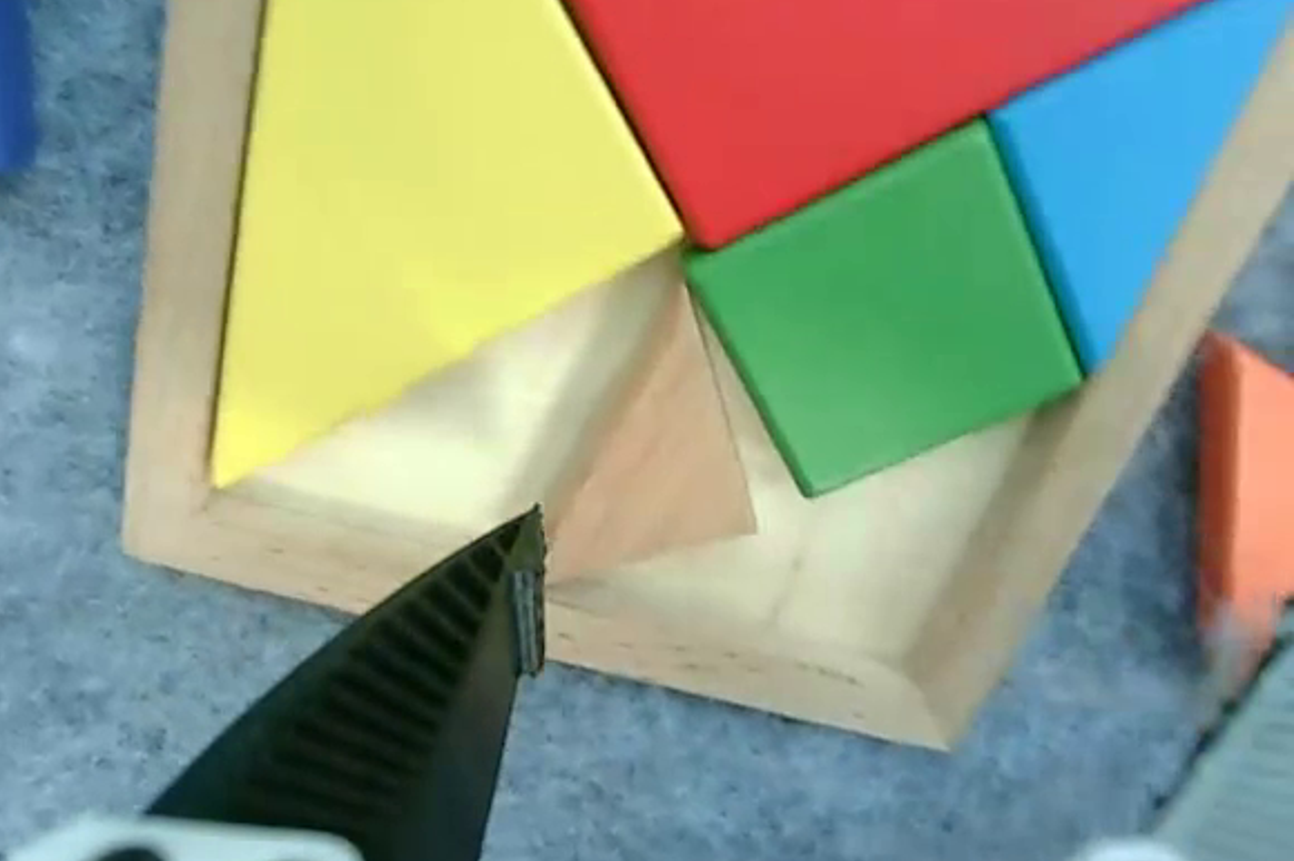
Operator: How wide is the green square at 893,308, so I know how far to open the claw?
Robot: 1.4 inches
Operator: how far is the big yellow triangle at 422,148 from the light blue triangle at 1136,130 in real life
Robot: 3.0 inches
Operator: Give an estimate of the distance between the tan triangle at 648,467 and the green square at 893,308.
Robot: 1.4 inches
